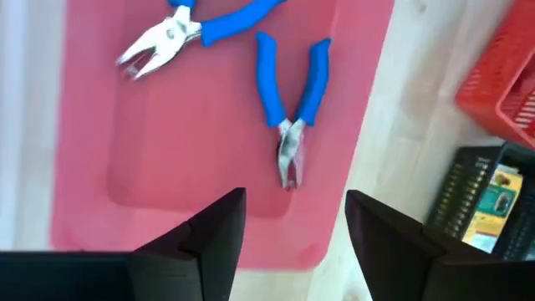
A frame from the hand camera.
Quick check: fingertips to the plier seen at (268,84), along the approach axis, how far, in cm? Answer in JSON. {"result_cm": 13.8}
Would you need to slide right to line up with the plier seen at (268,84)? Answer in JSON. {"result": false}
